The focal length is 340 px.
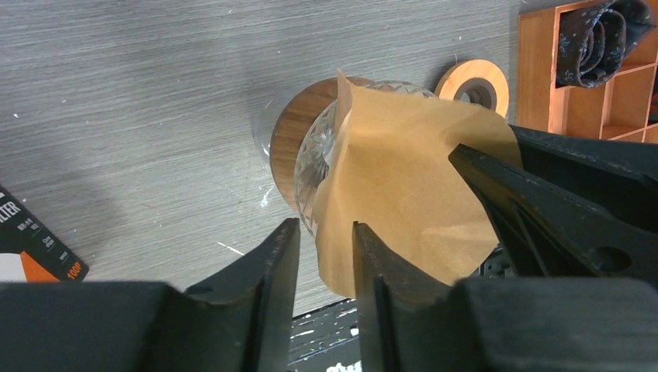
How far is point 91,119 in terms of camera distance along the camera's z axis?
0.288 meters

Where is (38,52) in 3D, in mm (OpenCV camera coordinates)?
(-231, -108, 264)

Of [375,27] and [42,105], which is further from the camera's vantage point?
[375,27]

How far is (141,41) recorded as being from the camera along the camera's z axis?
0.283 meters

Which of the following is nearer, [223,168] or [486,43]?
[223,168]

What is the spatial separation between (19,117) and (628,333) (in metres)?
0.377

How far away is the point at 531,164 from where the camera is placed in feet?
0.478

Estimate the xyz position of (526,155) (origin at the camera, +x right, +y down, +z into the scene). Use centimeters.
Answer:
(8.6, -1.4, 14.5)

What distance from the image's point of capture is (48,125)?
280 mm

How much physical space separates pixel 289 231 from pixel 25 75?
288 mm

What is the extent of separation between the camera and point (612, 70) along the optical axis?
0.380m

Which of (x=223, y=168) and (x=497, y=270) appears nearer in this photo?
(x=223, y=168)

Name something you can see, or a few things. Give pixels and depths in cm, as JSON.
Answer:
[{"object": "coffee filter", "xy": [403, 194], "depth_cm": 17.3}]

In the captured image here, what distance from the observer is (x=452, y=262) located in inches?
6.83

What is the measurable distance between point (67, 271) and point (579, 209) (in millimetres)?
364

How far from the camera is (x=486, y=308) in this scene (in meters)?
0.033

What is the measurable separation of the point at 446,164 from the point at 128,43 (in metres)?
0.279

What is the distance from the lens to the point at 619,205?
121 mm
